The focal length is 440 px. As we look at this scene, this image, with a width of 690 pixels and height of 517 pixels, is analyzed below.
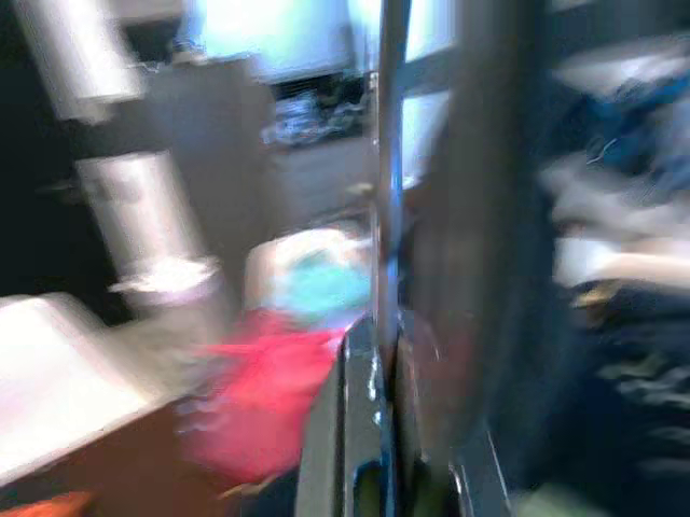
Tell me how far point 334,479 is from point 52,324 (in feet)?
3.358

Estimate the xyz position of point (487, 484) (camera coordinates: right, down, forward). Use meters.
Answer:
(0.020, 0.032, 0.061)

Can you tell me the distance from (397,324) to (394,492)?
31 mm

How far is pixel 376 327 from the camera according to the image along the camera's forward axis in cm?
9.0

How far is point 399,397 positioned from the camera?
0.249 ft

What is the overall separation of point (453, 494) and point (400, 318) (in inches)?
1.40

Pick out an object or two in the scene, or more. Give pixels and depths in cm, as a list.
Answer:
- rod (387, 162): 8.8 cm

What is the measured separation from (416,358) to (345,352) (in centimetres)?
1.5

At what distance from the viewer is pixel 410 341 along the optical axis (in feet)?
0.270

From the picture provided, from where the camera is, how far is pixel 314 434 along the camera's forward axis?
0.236 feet

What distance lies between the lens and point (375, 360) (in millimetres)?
83

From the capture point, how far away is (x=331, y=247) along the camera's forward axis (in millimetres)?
936

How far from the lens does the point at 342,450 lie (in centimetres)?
6.9

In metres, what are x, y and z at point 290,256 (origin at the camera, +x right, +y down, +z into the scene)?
(-0.124, -0.001, 0.960)

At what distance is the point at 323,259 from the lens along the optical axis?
36.39 inches
